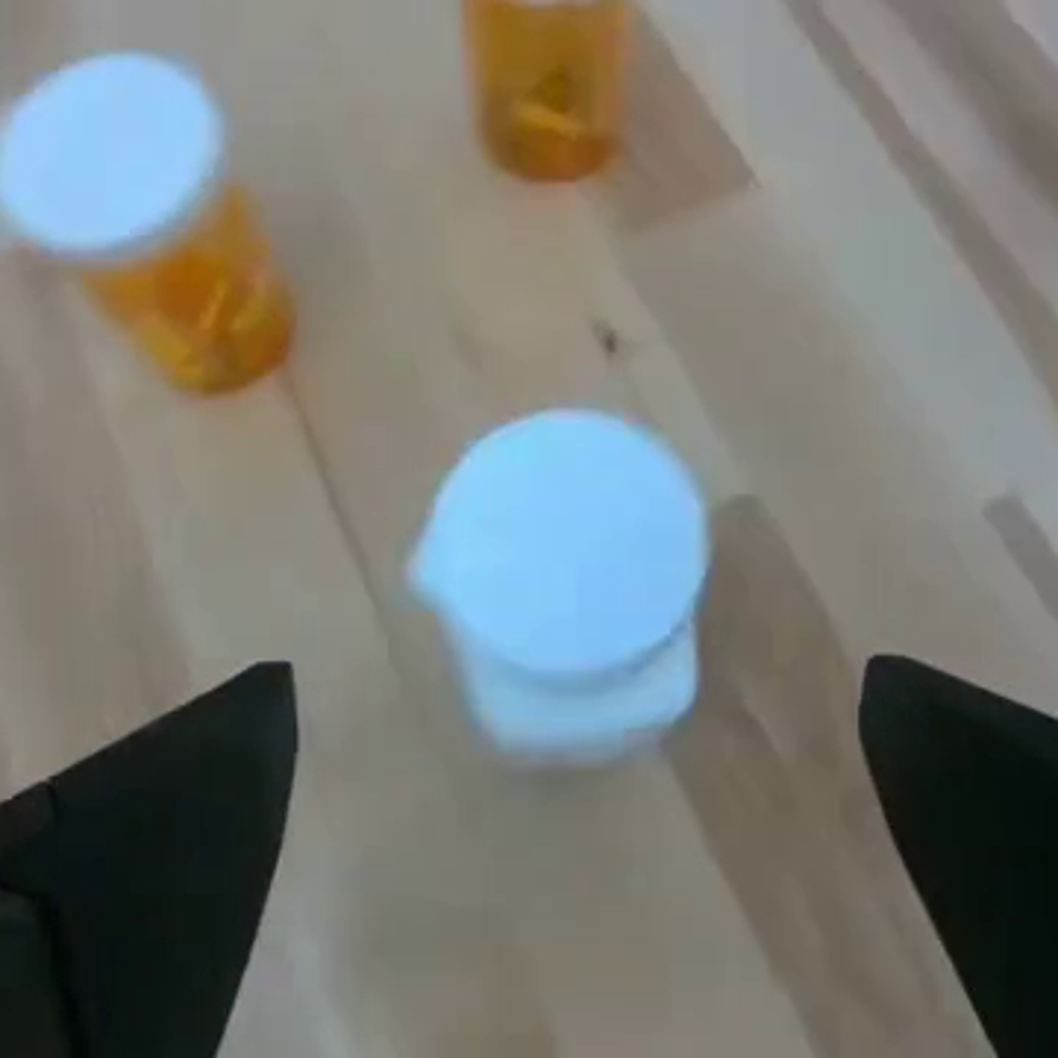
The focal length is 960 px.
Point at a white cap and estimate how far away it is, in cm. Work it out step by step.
Location: (113, 133)
Endpoints: (26, 240), (192, 74)
Span in pixels = √((192 − 26)² + (240 − 74)²) = 235 px
Physical span ≈ 4.6 cm
Distance from the camera = focal length × physical span ÷ span in pixels = 960 × 4.6 ÷ 235 = 18.8 cm
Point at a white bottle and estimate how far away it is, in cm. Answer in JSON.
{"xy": [562, 548], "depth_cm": 13.1}
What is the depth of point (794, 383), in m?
0.23
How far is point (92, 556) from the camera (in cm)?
22.6
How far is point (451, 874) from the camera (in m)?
0.20
